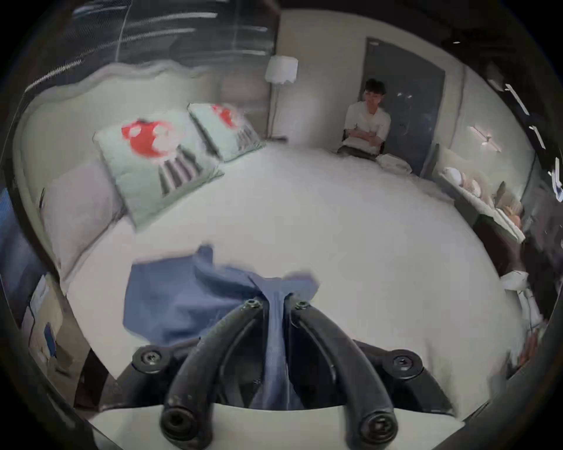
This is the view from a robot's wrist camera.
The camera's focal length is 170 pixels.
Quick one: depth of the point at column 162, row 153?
Close to 0.429 m.

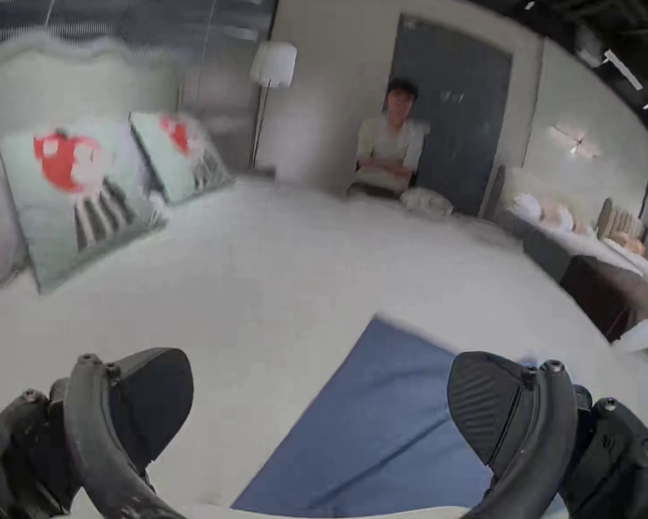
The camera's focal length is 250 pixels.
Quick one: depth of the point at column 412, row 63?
Close to 2.034 m.

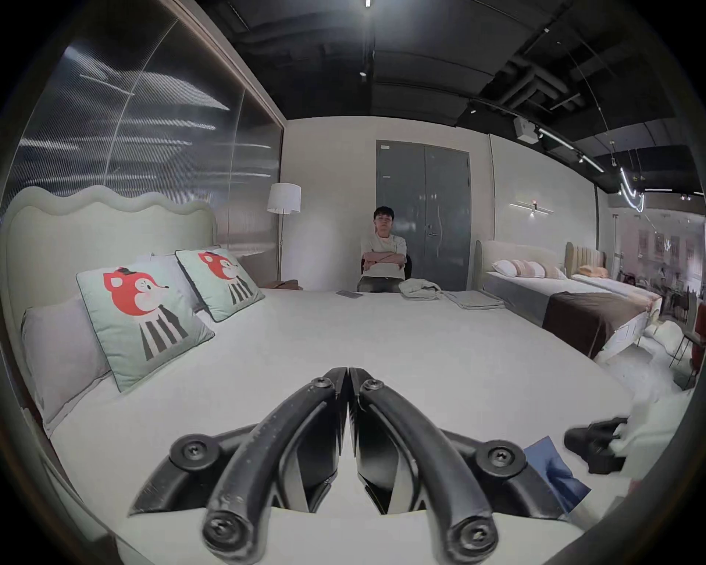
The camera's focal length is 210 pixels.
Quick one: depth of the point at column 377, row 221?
Close to 1.885 m.

